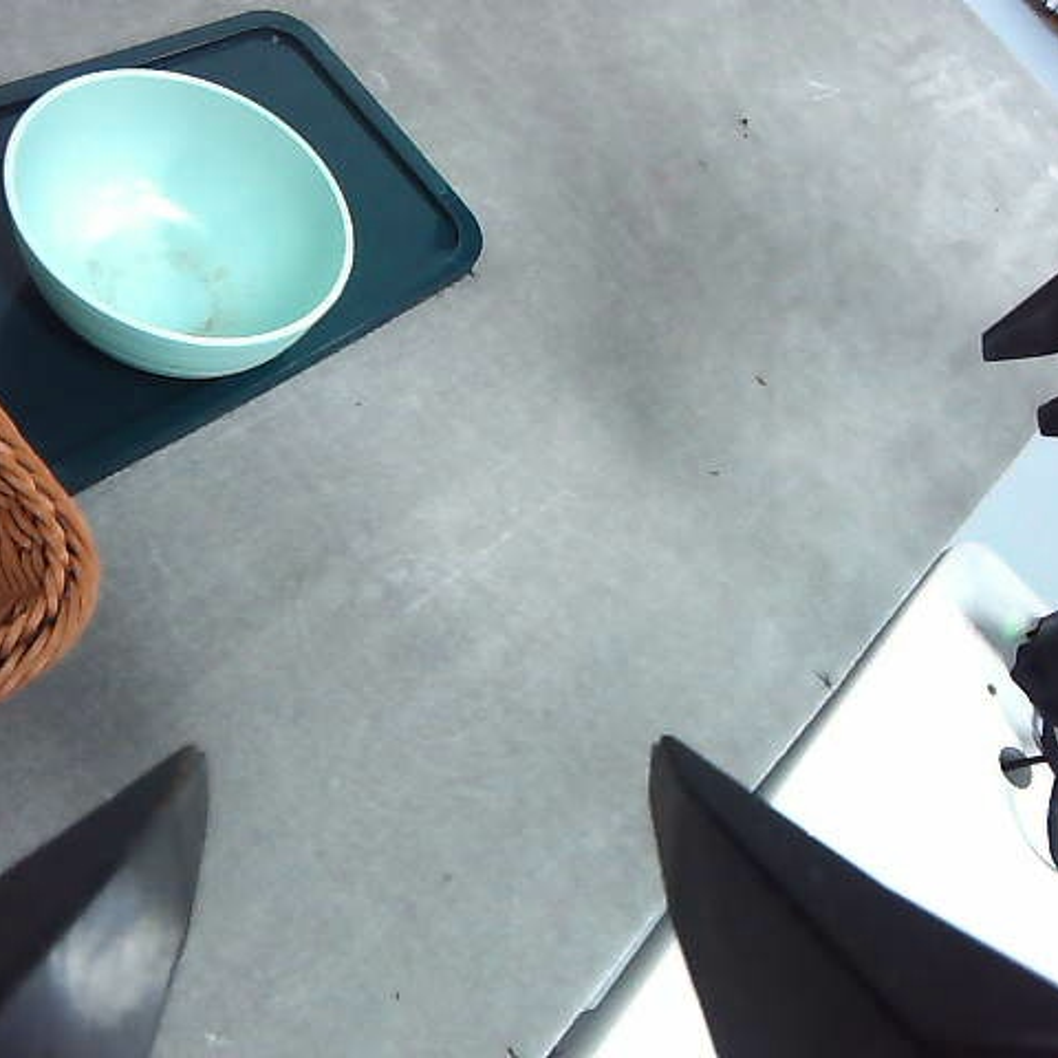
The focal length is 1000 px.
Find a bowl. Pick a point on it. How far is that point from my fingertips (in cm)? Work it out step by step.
Where the fingertips would meet: pixel (441, 770), depth ≈ 12.3 cm
Bowl: pixel (184, 230), depth ≈ 41.6 cm
Ahead = object depth - fingertip depth = 41.6 - 12.3 = 29.3 cm
Right of the fingertips ≈ -10.4 cm
Down from the fingertips ≈ -15.4 cm
Distance = sqrt(ahead^2 + right^2 + down^2) = sqrt(29.3^2 + (-10.4)^2 + (-15.4)^2) = 34.7 cm
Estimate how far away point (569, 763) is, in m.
0.39
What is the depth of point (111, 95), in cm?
37.1
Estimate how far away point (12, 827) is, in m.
0.30
